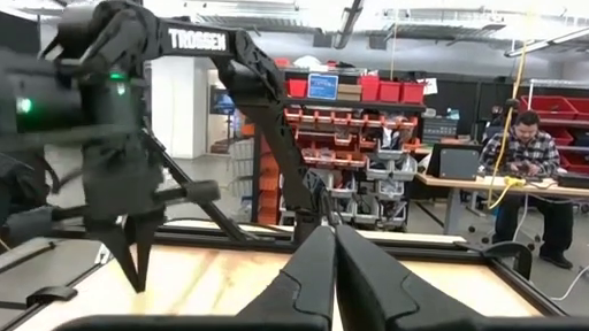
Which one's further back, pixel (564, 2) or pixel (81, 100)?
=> pixel (564, 2)
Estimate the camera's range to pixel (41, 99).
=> ~11in
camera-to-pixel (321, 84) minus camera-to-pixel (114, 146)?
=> ~77in
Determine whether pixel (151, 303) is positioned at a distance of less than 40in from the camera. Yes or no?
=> yes
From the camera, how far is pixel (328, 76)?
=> ~90in
